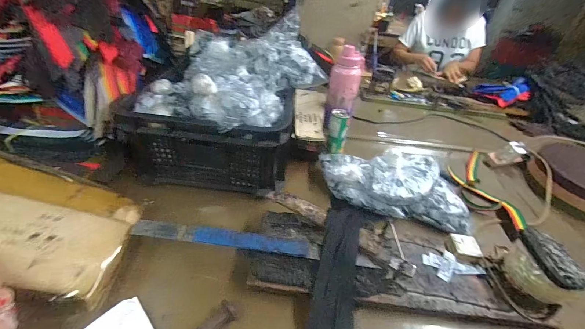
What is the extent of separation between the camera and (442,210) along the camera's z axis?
1.857 ft

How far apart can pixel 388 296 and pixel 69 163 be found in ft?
2.11

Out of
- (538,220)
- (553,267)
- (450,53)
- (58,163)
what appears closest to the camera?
(553,267)

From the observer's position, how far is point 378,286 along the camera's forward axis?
43.3cm

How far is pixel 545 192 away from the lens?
2.142 ft

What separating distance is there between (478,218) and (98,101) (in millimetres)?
886

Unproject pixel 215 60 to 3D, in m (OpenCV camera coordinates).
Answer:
(-0.209, -0.283, 0.721)

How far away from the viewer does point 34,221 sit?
41.7 cm

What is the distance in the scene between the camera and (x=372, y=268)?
43.6 cm

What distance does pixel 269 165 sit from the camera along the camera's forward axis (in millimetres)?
578

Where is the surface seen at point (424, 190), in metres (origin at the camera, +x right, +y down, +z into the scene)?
(0.276, 0.053, 0.558)

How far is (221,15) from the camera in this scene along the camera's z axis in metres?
1.39

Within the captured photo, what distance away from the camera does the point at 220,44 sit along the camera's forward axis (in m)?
0.72

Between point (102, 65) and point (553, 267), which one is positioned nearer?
point (553, 267)

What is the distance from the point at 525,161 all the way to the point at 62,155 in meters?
1.16

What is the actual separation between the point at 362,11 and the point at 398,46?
37.8 centimetres

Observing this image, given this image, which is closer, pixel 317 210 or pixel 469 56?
pixel 317 210

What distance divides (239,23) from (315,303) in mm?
1675

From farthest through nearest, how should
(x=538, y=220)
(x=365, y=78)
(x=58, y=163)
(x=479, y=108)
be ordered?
(x=365, y=78), (x=479, y=108), (x=538, y=220), (x=58, y=163)

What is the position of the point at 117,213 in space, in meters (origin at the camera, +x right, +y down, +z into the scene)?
(-0.319, 0.090, 0.486)

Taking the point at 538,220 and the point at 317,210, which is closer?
the point at 317,210

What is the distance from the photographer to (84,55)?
514mm

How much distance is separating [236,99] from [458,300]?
0.52m
